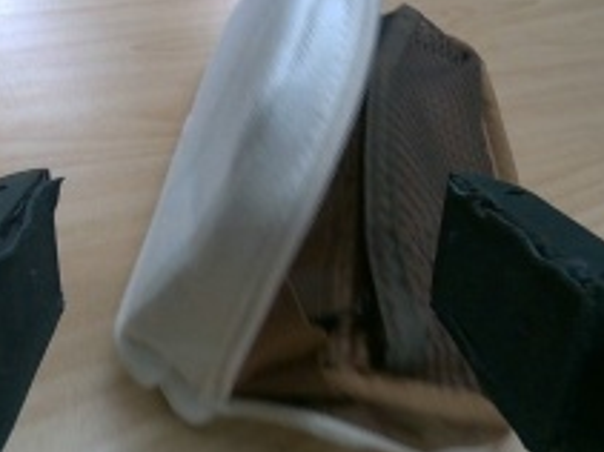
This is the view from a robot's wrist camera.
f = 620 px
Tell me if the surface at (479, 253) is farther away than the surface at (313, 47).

no

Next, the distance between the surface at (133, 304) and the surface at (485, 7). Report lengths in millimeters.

394 mm

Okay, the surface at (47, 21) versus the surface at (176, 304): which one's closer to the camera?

the surface at (176, 304)

